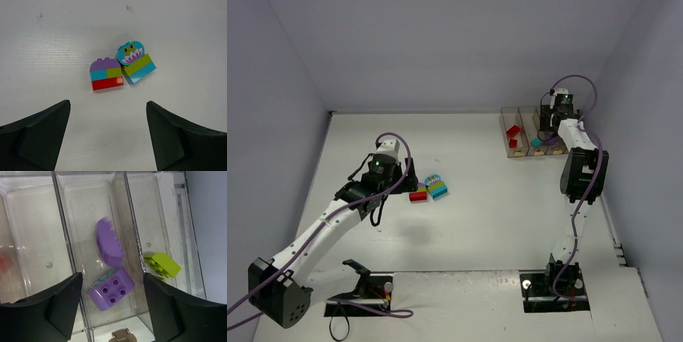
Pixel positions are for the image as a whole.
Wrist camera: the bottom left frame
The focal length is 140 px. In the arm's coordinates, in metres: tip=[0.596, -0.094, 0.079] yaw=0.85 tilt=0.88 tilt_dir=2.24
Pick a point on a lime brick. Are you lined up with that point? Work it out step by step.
Lime brick: at (162, 264)
Where the gripper would land if lowered straight down: (104, 269)
Gap right in the image: about 0.079 m
Gap up in the image: about 0.008 m
Image right, in the arm's axes = (cos(yaw), sin(yaw)) = (cos(0.85), sin(0.85)) = (0.660, 0.751)
Image up, in the arm's axes = (-sin(yaw), cos(yaw)) = (-0.751, 0.660)
Move = gap right * image right + gap up * image up = 0.079 * (0.660, 0.751) + 0.008 * (-0.751, 0.660) = (0.046, 0.065) m
Goal = tip + move = (0.596, -0.094) + (0.046, 0.065) = (0.642, -0.029) m
Length of the move = sqrt(0.046^2 + 0.065^2) = 0.080 m
Lined up (within 0.02 m)? 0.080 >= 0.02, so no
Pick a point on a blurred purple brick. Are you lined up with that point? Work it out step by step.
Blurred purple brick: at (110, 242)
Where the gripper would land if lowered straight down: (104, 269)
Gap right in the image: about 0.005 m
Gap up in the image: about 0.039 m
Image right, in the arm's axes = (cos(yaw), sin(yaw)) = (cos(0.85), sin(0.85)) = (0.660, 0.751)
Image up, in the arm's axes = (-sin(yaw), cos(yaw)) = (-0.751, 0.660)
Move = gap right * image right + gap up * image up = 0.005 * (0.660, 0.751) + 0.039 * (-0.751, 0.660) = (-0.026, 0.029) m
Goal = tip + move = (0.596, -0.094) + (-0.026, 0.029) = (0.570, -0.065) m
Length of the move = sqrt((-0.026)^2 + 0.029^2) = 0.039 m
Lined up (within 0.02 m)? 0.039 >= 0.02, so no
